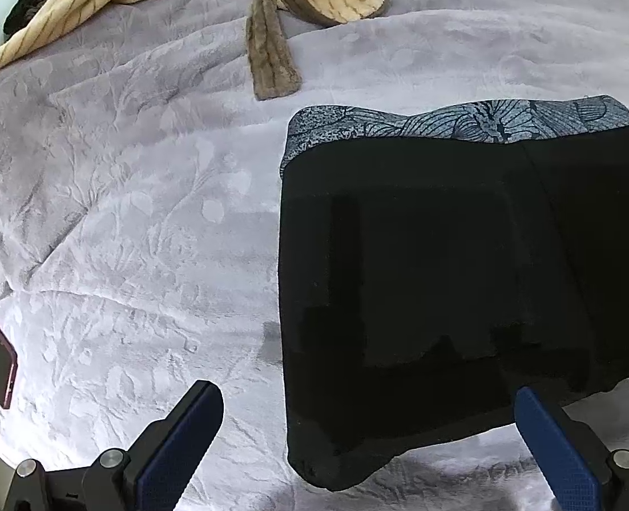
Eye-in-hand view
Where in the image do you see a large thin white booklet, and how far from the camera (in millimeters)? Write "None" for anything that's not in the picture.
None
